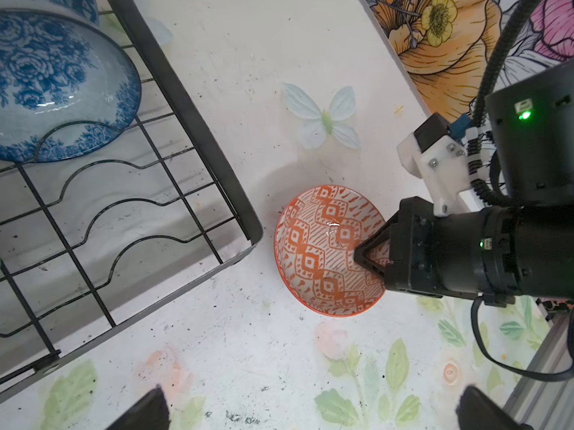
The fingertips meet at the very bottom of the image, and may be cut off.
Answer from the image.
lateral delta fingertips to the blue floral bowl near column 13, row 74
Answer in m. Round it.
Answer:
Left by 0.22 meters
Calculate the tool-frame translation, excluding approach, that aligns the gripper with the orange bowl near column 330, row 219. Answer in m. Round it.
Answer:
Right by 0.02 meters and down by 0.03 meters
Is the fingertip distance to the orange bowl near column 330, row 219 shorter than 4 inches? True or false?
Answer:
False
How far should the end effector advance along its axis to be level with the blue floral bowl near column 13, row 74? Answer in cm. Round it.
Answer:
19 centimeters
